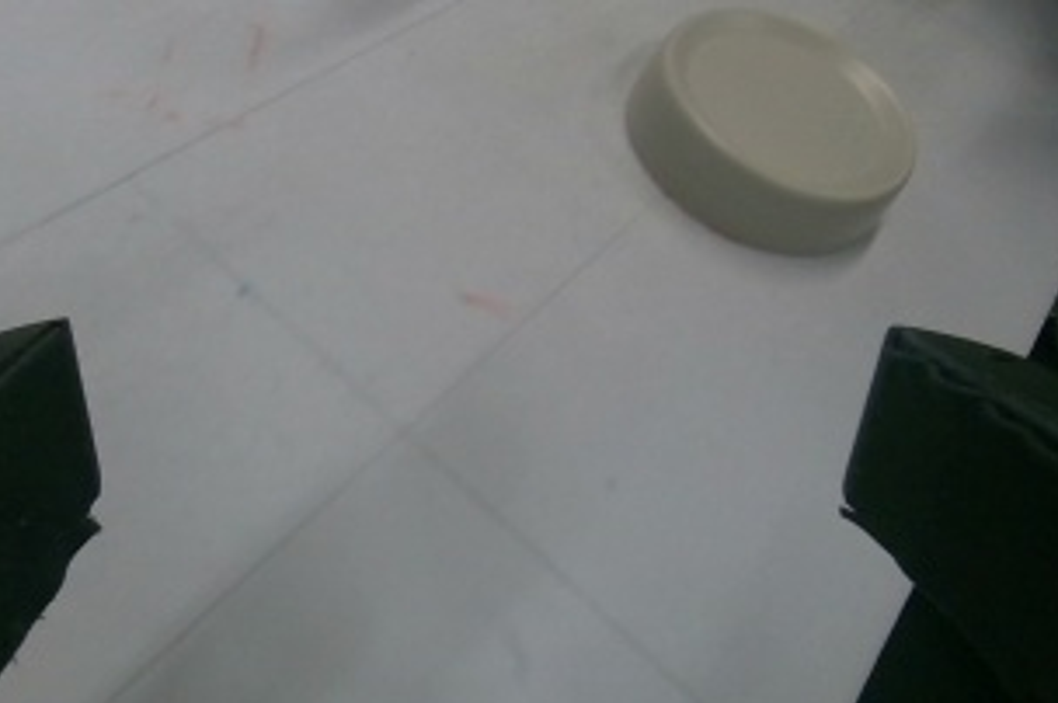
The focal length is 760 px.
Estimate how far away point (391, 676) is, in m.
0.140
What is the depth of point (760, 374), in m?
0.194
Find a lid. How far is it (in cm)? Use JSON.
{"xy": [774, 127], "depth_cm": 21.4}
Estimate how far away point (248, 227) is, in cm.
18.2
